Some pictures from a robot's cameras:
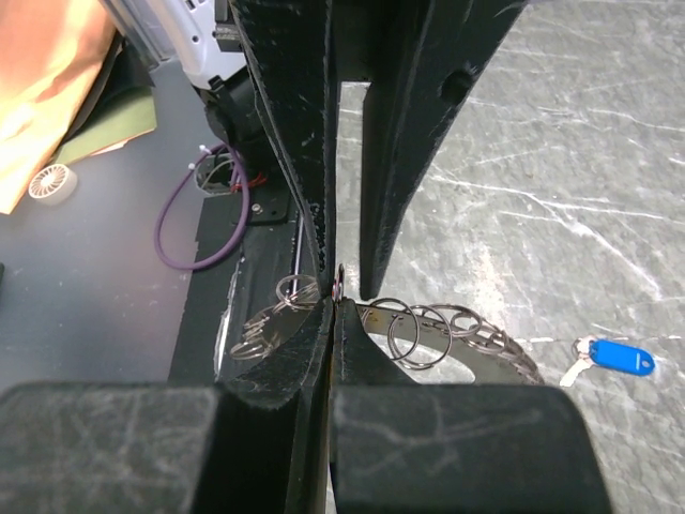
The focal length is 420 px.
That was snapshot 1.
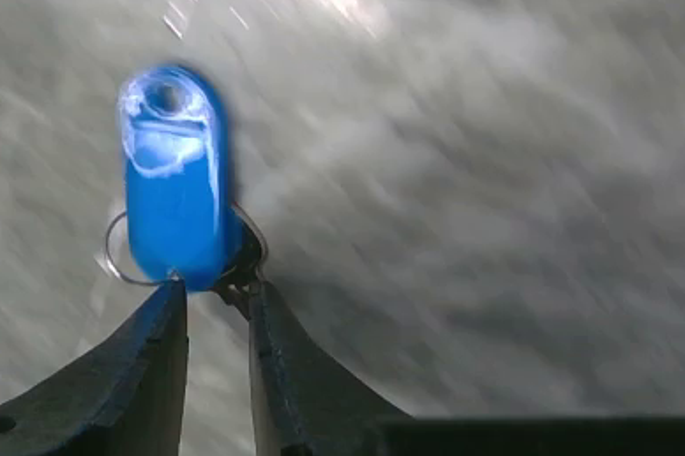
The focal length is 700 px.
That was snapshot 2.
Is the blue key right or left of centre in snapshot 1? right
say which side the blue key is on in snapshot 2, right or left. left
